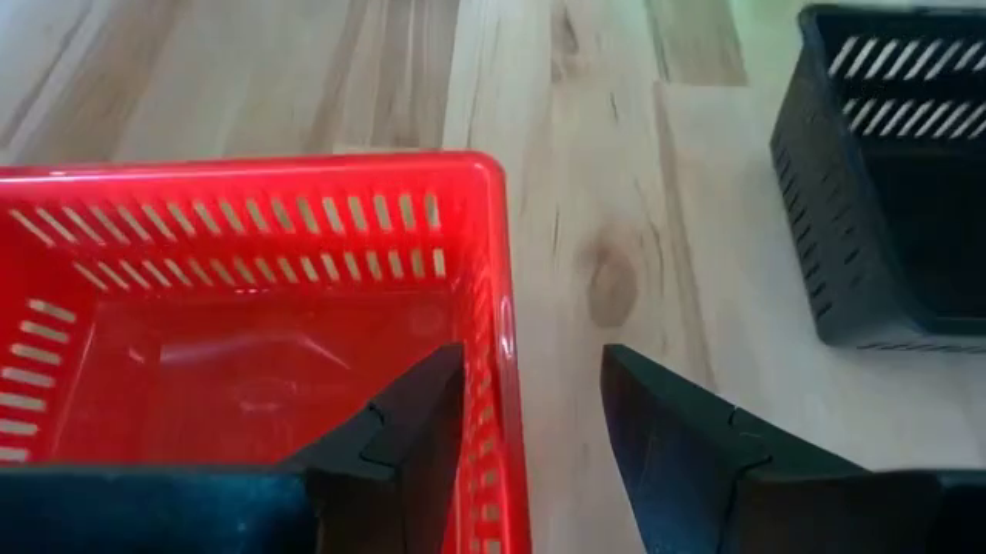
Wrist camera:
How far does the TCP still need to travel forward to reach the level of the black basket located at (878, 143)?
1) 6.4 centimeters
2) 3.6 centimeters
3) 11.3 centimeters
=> 3
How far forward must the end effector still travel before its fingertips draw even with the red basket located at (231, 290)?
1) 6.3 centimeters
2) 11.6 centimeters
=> 1
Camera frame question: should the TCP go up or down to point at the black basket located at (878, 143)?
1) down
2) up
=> 2
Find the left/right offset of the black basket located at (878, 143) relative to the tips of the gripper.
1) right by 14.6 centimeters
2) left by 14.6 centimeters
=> 1
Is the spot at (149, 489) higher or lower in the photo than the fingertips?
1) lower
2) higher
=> 1
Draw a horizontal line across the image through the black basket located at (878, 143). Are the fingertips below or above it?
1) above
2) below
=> 2
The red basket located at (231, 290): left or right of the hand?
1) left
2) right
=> 1
